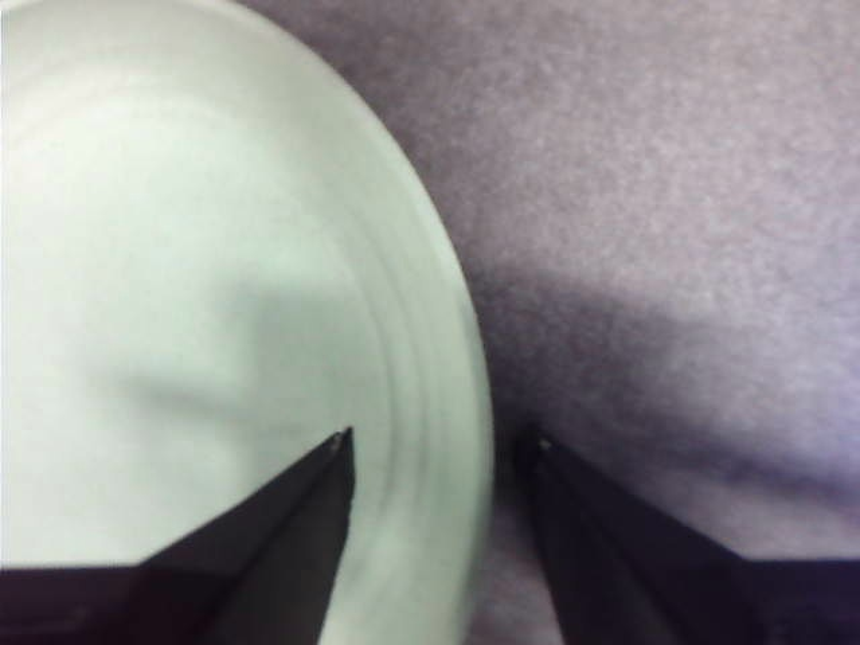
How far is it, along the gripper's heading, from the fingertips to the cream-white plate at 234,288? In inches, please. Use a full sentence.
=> In the gripper's forward direction, the gap from the tips to the cream-white plate at 234,288 measures 1.1 inches.
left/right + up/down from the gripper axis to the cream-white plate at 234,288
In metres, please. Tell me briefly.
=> You'd move 0.050 metres left and 0.027 metres up.
